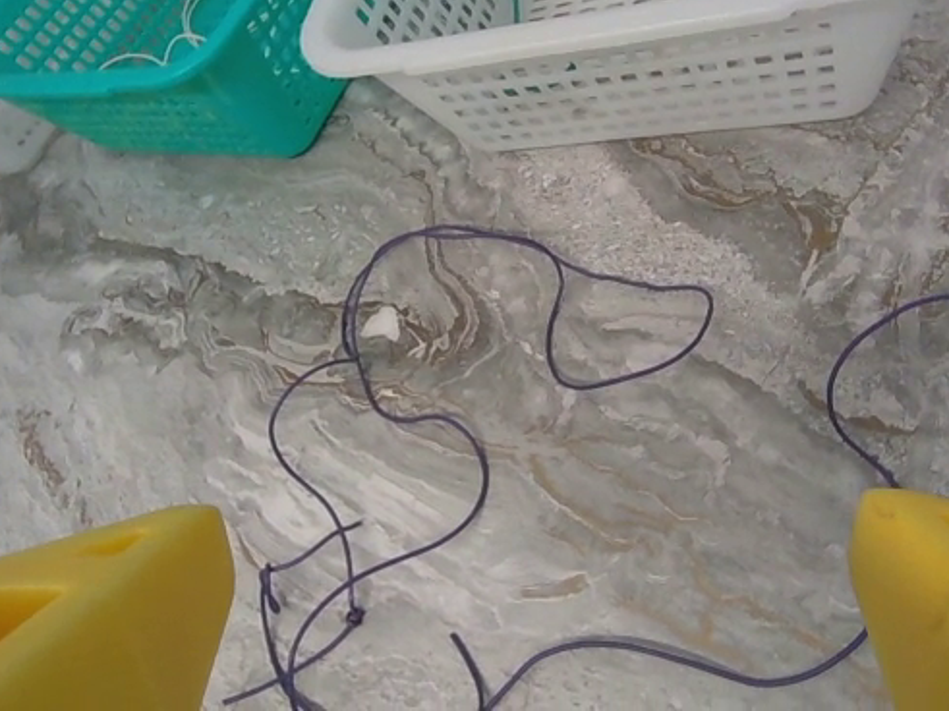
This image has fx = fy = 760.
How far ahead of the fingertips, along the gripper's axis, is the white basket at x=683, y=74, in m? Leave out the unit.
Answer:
0.224
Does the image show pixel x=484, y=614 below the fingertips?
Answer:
yes
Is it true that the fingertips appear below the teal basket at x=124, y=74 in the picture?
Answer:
yes
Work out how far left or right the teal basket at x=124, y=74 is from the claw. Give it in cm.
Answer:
19.7 to the left
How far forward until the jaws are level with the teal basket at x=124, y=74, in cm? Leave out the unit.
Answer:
29.6
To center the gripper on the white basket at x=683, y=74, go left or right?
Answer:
right
